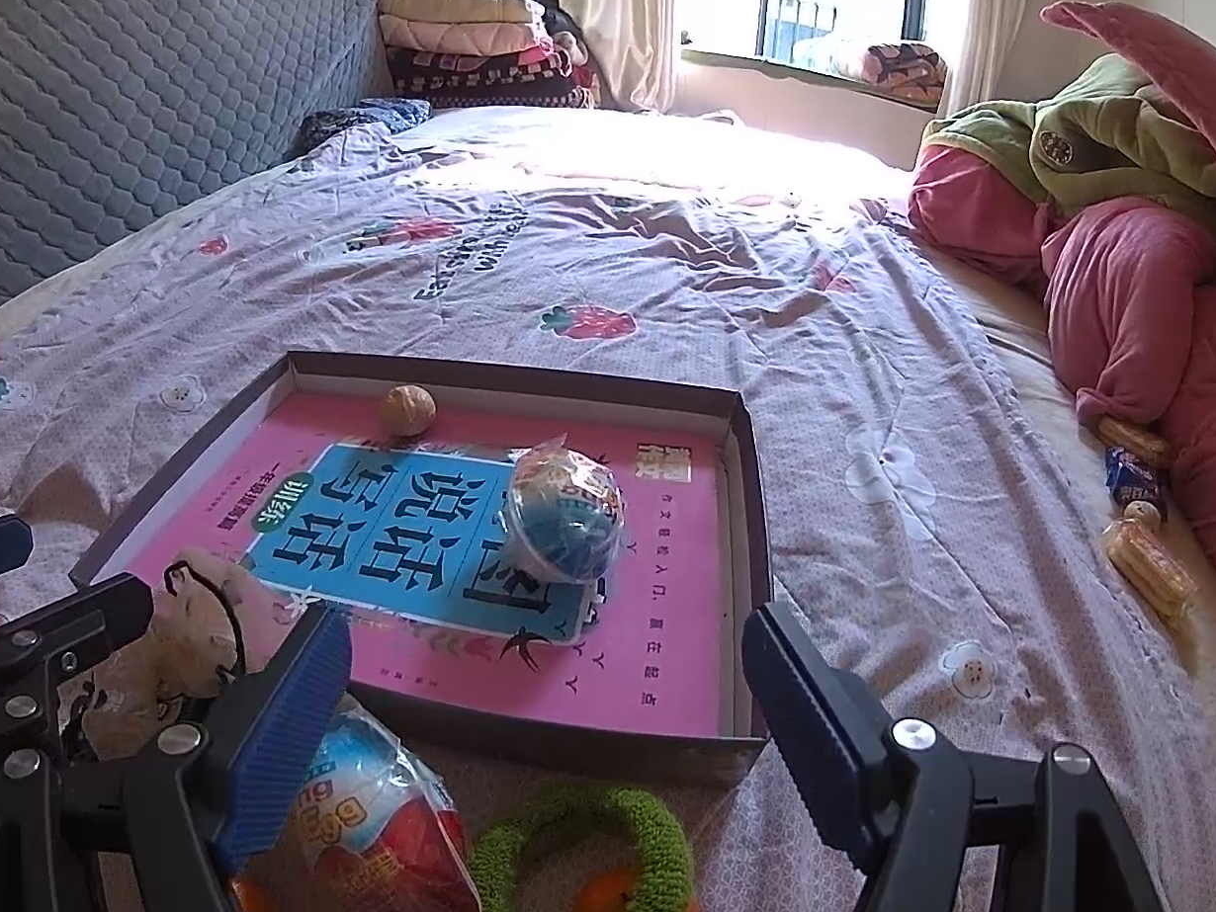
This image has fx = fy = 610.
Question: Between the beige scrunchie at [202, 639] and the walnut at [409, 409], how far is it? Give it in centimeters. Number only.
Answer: 19.8

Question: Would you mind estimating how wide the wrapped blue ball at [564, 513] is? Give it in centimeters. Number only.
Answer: 4.9

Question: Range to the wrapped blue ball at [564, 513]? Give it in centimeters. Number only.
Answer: 23.6

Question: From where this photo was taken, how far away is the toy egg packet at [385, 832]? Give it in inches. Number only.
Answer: 5.3

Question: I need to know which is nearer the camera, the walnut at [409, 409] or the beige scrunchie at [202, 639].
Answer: beige scrunchie

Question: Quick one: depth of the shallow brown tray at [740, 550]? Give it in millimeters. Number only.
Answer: 272

